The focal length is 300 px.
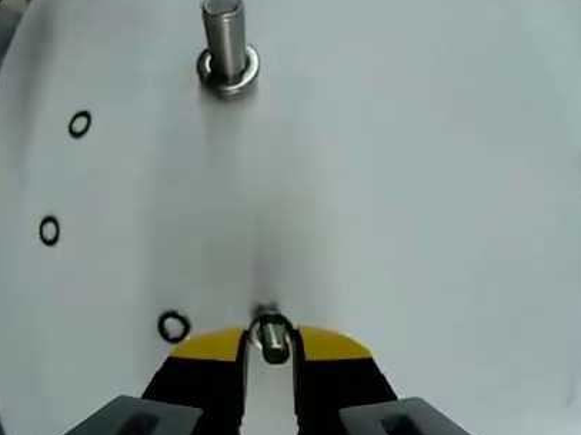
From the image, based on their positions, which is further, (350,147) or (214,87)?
(350,147)

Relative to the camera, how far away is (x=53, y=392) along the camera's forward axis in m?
0.133

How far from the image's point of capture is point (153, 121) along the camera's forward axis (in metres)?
0.161

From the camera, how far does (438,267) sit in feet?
0.568

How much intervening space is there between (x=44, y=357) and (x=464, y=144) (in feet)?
1.058

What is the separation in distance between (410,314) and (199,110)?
0.176 metres

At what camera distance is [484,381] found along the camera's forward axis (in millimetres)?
171

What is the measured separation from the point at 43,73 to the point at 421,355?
335 mm

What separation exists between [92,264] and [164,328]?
0.188 ft

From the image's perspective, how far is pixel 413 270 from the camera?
171 millimetres

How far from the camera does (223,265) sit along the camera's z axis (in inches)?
6.21

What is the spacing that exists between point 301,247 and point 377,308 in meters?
0.058

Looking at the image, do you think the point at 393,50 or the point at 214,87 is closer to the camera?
the point at 214,87

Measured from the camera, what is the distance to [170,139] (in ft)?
0.528

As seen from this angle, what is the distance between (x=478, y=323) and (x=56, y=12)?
0.422m

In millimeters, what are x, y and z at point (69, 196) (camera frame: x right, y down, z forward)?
(-135, -11, 150)

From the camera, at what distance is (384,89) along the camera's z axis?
18.1 cm

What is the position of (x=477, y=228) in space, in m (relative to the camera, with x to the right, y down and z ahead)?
(0.129, 0.010, 0.180)

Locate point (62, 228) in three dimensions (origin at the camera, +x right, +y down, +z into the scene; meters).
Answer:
(-0.138, 0.009, 0.147)

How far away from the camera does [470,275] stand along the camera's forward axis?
176 millimetres

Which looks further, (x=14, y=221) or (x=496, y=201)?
(x=496, y=201)
